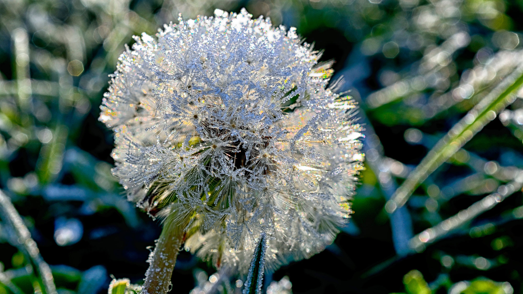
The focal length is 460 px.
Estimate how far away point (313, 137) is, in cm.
6.9
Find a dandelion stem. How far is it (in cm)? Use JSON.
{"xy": [163, 259], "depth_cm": 7.0}
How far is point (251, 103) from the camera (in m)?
0.067
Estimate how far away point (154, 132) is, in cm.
7.0
